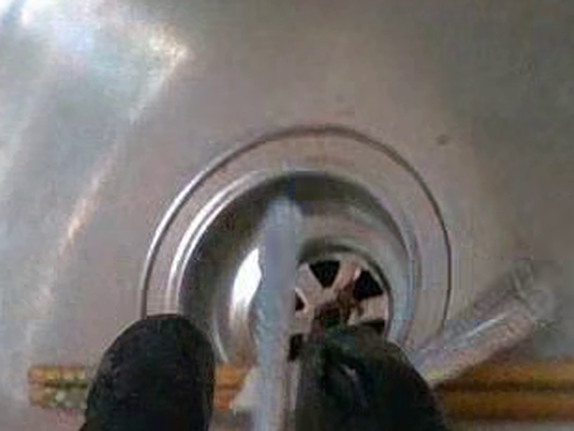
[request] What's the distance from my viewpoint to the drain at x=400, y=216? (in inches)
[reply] 9.4in
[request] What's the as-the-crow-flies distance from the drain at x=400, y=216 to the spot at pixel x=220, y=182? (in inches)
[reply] 2.6in
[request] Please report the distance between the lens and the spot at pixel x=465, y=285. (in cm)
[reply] 22.2cm
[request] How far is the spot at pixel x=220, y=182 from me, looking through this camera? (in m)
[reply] 0.268m
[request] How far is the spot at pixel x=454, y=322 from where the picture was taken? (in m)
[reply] 0.218m
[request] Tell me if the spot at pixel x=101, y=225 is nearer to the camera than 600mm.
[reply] Yes
